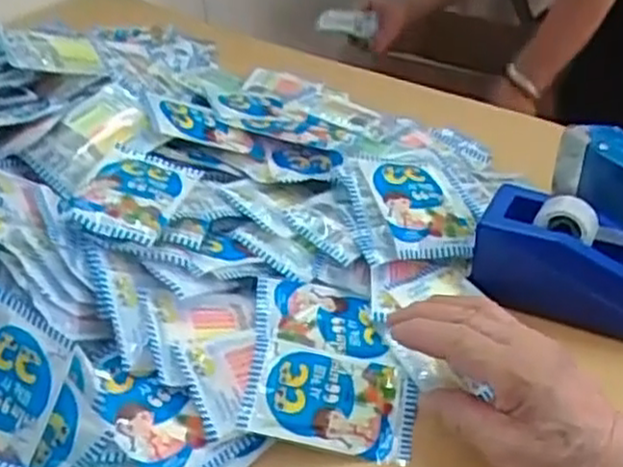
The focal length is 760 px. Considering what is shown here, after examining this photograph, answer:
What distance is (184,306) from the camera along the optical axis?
0.48m

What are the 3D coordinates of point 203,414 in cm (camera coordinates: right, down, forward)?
(-6.2, 10.4, 44.2)

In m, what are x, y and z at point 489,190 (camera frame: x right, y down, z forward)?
(0.143, -0.035, 0.602)

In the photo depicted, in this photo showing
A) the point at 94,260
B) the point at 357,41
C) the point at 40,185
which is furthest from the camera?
the point at 357,41

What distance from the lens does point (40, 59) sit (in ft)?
2.03

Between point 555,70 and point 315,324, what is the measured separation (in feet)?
2.65

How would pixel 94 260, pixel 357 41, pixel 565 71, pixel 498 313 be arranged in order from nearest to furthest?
pixel 498 313, pixel 94 260, pixel 565 71, pixel 357 41

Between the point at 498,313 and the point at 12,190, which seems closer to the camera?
the point at 498,313

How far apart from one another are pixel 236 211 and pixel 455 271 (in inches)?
6.38

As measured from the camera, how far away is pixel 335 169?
0.59m

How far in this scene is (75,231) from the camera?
47.8 cm

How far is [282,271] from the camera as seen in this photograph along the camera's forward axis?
1.720ft

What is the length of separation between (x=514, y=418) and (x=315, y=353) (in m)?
0.14

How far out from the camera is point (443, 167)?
61.2 centimetres

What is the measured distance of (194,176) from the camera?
0.56m

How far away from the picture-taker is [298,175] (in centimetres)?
57.5

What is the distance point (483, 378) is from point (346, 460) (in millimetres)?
103

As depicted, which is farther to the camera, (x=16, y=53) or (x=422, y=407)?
(x=16, y=53)

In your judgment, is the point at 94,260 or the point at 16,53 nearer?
the point at 94,260

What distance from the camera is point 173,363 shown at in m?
0.46

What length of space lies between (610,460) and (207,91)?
0.45 m

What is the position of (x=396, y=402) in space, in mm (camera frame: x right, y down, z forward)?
(53, 106, 471)

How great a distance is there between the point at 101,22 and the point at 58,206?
0.57 metres
